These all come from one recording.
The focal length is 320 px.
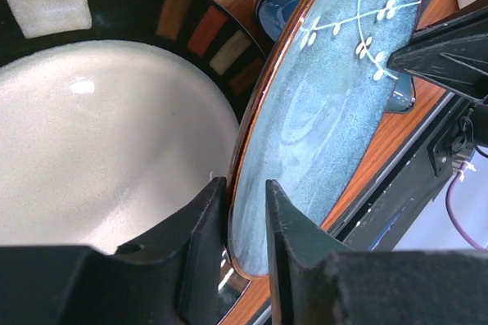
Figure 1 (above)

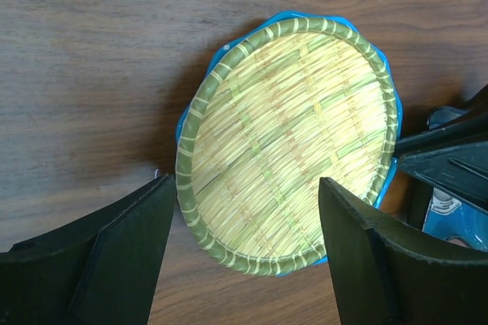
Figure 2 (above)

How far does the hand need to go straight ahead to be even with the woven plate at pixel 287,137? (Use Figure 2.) 2.4 in.
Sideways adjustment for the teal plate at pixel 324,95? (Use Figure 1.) Right: 1.8 in.
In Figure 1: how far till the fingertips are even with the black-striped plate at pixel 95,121 1.0 in.
